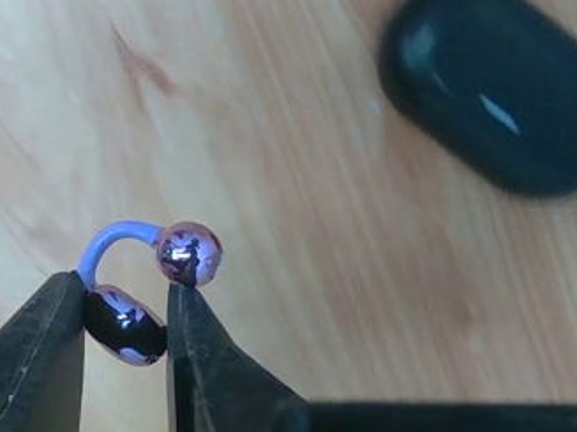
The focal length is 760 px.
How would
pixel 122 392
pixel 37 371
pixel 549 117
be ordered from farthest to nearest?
pixel 122 392 > pixel 549 117 > pixel 37 371

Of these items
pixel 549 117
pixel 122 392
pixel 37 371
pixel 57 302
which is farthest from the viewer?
pixel 122 392

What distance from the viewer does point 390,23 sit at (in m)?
0.192

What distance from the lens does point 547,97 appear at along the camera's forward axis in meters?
0.191

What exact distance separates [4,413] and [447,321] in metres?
0.161

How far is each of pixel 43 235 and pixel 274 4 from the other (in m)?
0.089

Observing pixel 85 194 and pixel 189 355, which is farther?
pixel 85 194

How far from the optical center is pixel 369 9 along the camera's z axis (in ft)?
0.676

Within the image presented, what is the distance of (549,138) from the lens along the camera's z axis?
0.192 metres

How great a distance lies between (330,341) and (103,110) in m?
0.091

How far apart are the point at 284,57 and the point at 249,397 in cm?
13.4

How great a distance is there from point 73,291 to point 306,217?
3.50 inches

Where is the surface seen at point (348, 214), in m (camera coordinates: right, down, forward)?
(0.015, -0.001, 0.214)

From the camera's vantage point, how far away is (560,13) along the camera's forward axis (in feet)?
0.695

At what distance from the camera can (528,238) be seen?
0.220 meters

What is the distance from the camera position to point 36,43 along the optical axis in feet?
0.646

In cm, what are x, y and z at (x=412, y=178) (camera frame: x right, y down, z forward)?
(3.2, -1.0, 21.4)

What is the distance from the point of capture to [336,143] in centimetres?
21.0

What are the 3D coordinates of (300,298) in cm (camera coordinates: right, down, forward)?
(0.3, 2.3, 21.6)

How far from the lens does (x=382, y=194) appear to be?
214mm

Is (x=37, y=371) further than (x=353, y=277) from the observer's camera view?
No

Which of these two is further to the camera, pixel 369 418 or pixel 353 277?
pixel 353 277

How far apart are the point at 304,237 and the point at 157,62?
62 mm
